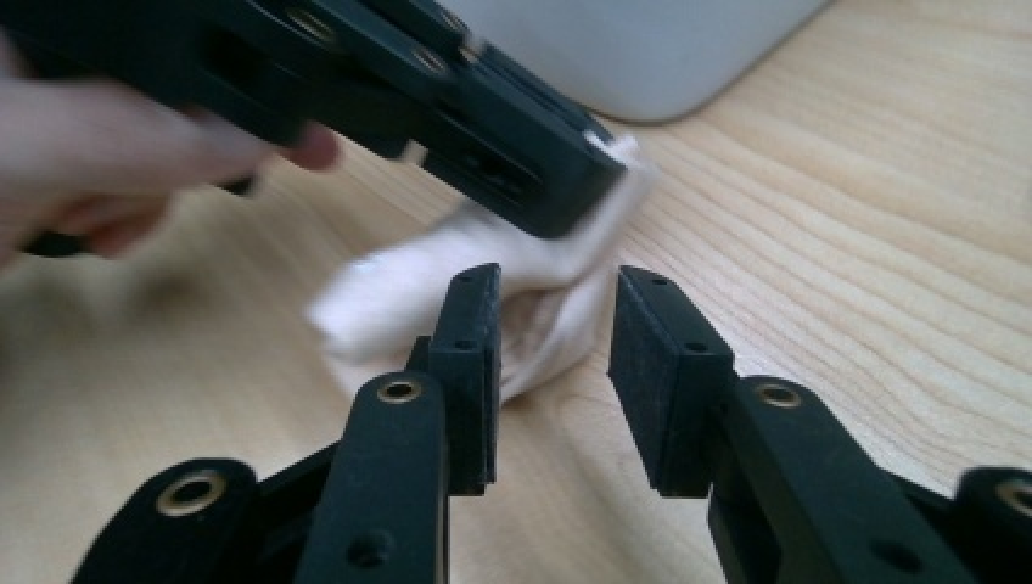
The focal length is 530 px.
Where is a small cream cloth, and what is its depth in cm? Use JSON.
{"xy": [373, 310], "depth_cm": 10.5}
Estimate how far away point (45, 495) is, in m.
0.143
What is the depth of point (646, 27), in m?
0.158
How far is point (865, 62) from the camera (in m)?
0.198
